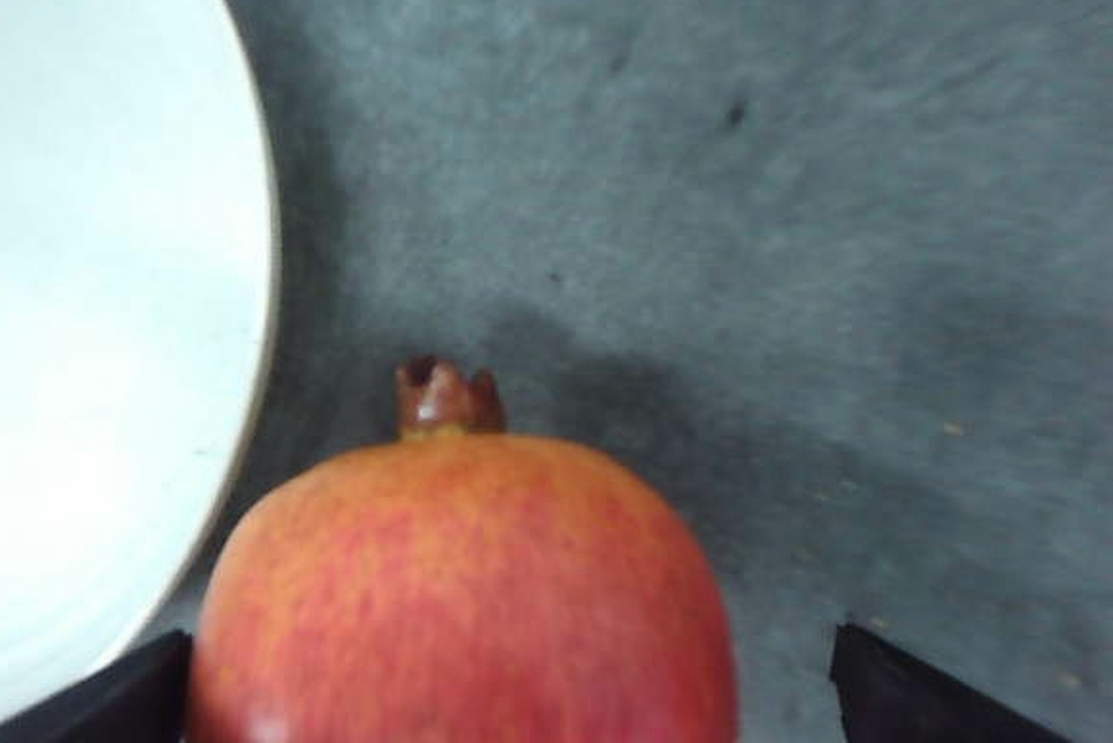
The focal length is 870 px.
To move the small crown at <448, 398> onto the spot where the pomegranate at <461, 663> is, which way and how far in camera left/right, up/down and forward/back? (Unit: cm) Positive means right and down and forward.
(0.4, 3.0, -2.7)
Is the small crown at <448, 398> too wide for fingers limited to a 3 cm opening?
Nope.
